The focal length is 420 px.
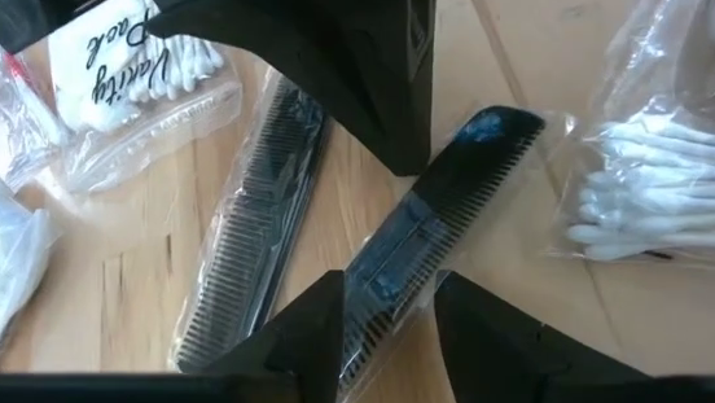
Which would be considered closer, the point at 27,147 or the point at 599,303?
the point at 599,303

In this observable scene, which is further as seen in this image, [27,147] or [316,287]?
[27,147]

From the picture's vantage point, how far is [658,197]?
3.69 inches

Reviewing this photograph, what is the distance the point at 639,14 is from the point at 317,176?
10.7 centimetres

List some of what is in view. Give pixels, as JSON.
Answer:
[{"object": "clear-wrapped black comb", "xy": [426, 232]}]

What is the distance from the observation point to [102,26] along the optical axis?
203 mm

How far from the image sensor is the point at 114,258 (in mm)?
176

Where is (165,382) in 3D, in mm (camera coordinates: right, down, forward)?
(-16, 15, 33)

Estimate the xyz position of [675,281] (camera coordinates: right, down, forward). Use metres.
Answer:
(0.074, 0.019, 0.097)

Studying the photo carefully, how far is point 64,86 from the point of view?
0.204 meters

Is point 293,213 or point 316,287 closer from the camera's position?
point 316,287

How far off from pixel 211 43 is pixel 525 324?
0.178 m

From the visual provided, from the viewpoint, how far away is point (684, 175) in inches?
3.66

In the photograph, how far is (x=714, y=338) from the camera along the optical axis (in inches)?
3.55

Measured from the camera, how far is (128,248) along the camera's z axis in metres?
0.174

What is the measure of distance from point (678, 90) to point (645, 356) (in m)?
0.066

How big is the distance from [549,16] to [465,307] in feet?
0.329

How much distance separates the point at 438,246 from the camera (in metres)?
0.121
